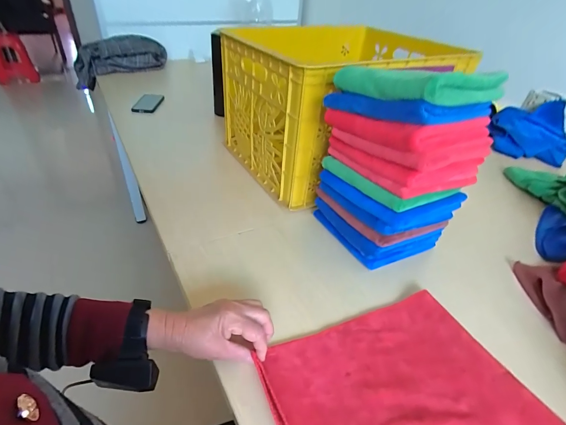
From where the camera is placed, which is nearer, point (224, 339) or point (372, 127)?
point (224, 339)

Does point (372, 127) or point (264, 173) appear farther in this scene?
point (264, 173)

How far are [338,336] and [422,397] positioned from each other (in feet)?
0.387

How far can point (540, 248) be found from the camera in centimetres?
68.7

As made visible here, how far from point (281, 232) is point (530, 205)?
26.44 inches

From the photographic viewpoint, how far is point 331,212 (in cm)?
61.6

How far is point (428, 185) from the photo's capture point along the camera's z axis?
47.1 cm

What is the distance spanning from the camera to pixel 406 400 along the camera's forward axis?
0.378 meters

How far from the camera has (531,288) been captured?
563 millimetres

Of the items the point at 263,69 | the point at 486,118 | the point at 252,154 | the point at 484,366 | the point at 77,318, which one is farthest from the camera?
the point at 252,154

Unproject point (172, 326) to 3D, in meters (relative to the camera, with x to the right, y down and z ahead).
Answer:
(-0.131, 0.136, 0.368)

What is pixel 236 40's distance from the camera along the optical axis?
2.624ft

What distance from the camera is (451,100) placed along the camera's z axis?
415 mm

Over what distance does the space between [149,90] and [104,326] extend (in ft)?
4.400

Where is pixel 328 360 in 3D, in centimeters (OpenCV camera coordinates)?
(5.9, 19.2, 41.0)

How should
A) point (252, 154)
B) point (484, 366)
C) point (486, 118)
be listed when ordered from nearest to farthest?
point (484, 366), point (486, 118), point (252, 154)

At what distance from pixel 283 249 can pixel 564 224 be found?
628 mm

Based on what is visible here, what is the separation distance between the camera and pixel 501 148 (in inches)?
45.03

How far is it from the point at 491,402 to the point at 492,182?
80.9 cm

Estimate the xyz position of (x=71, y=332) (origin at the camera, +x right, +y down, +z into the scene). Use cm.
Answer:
(-25.3, 14.4, 36.3)

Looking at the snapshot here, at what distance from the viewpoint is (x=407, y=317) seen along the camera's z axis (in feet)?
1.567

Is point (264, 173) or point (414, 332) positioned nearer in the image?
point (414, 332)

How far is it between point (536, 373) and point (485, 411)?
13.9 cm
